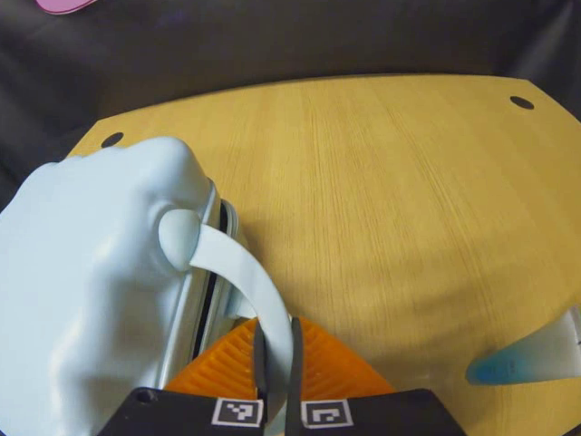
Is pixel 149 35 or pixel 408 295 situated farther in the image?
pixel 149 35

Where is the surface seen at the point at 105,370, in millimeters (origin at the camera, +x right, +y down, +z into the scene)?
(-86, 84, 99)

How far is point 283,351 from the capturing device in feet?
0.379

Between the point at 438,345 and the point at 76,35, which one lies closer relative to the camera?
the point at 438,345

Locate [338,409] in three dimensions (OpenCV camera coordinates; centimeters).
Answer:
(1.4, 6.4, 6.6)

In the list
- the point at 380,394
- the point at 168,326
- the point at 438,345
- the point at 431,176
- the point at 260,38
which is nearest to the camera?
the point at 380,394

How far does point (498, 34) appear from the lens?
1.110 ft

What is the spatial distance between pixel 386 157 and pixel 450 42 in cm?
35.4

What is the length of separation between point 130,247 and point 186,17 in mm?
465

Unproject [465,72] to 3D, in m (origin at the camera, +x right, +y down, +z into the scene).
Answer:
(0.362, -0.330, 0.441)

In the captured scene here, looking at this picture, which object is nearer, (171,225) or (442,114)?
(171,225)

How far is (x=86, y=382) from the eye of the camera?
91 millimetres

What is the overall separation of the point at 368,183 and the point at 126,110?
1.774ft

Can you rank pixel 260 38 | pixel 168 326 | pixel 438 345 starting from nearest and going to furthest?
pixel 168 326 < pixel 438 345 < pixel 260 38

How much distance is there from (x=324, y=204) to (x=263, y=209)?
6.7 centimetres

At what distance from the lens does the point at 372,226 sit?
27.6 centimetres

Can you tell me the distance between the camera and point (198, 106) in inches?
19.19

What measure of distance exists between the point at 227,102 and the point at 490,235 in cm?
47.2

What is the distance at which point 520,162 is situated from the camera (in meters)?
0.291

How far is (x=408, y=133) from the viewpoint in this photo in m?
0.354

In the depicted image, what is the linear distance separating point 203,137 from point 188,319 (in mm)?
358

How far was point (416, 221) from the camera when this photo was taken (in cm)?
27.0

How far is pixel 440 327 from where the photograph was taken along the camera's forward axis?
20.2cm
